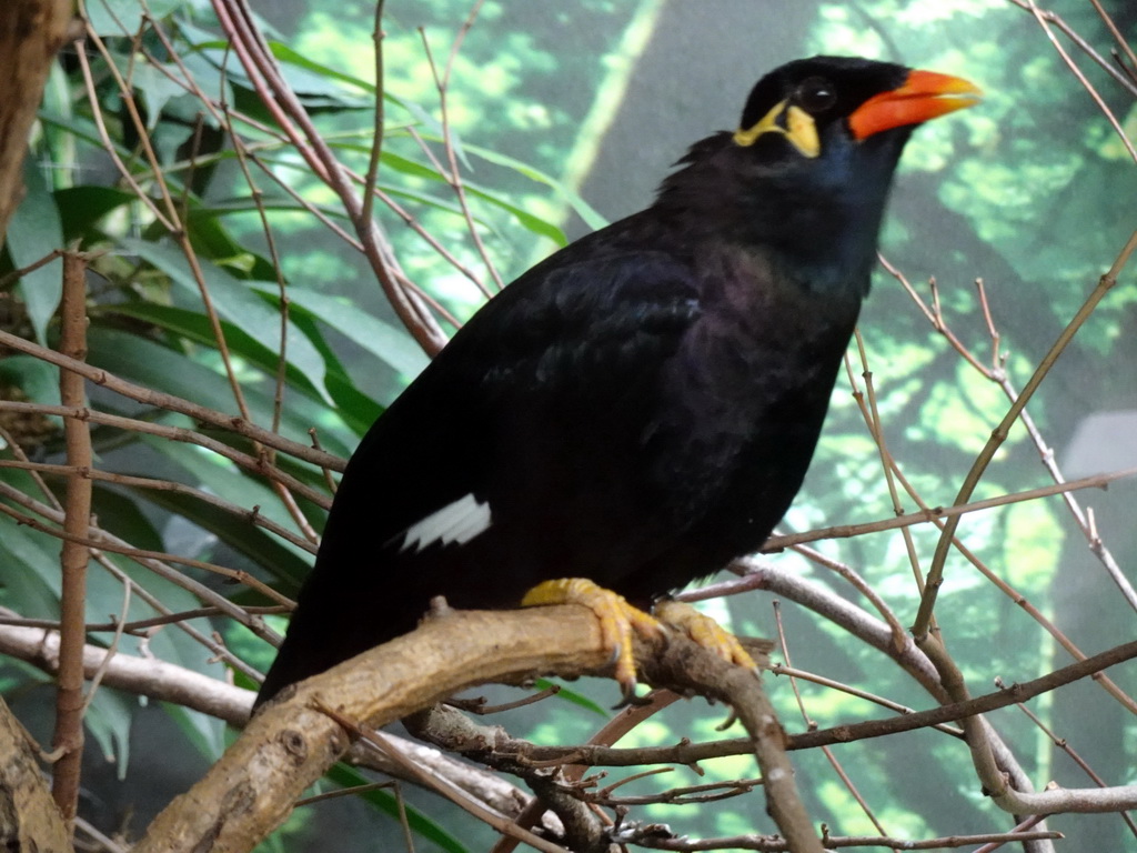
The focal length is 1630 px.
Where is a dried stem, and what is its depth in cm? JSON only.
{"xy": [74, 548], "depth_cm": 48.2}
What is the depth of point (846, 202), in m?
0.52
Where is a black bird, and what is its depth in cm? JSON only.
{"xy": [632, 381], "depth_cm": 48.5}
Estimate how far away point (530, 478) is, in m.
0.49
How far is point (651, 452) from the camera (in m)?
0.48
